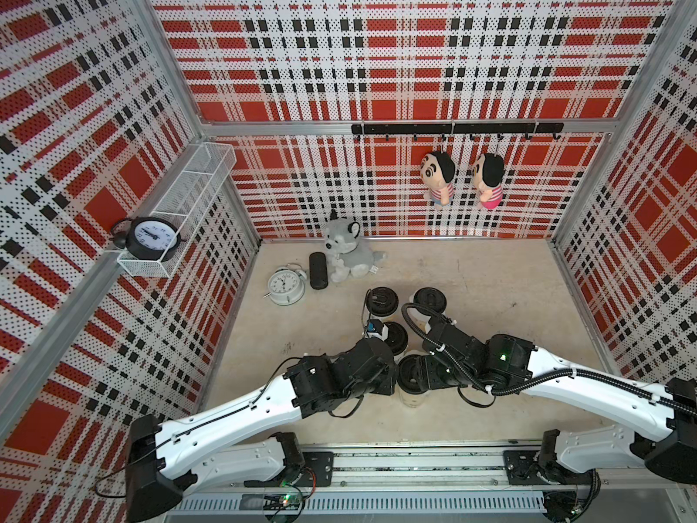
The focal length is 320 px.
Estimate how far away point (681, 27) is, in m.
0.728
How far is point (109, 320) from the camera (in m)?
0.636
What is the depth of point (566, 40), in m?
0.770
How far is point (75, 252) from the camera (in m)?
0.571
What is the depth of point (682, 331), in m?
0.744
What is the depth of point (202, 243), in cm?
94.6
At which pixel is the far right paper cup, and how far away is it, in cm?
(410, 401), 85.6 cm
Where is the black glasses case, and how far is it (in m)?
(318, 261), 1.151 m
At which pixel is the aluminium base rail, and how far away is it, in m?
(341, 484), 0.730 m
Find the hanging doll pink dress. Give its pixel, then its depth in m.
(489, 168), 0.975 m
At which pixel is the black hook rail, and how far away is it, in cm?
(528, 129), 91.1 cm
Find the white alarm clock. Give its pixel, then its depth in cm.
(286, 286), 104.7 cm
